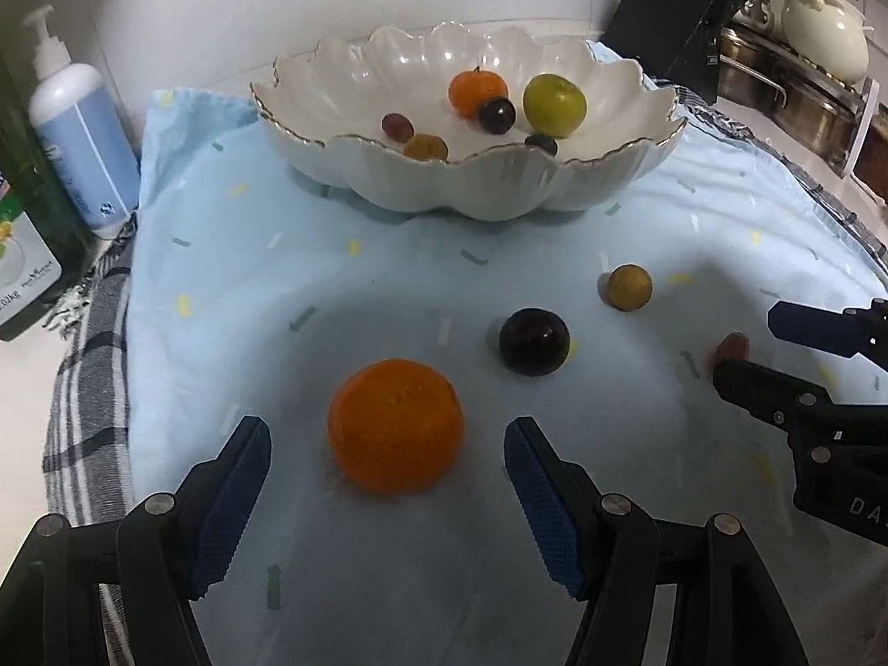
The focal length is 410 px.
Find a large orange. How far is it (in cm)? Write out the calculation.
Location: (393, 415)
Endpoints: (374, 363), (417, 491)
Size in the image = √((417 − 374)² + (491 − 363)²) = 135 px
True size ≈ 4.3 cm
Depth = focal length × true size ÷ size in the image = 410 × 4.3 ÷ 135 = 13.1 cm
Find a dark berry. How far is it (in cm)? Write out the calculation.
Location: (535, 339)
Endpoints: (534, 308), (534, 376)
Size in the image = 376 − 308 = 68 px
True size ≈ 2.6 cm
Depth = focal length × true size ÷ size in the image = 410 × 2.6 ÷ 68 = 15.7 cm
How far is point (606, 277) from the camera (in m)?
0.187
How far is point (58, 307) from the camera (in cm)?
21.5
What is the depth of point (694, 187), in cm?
23.6
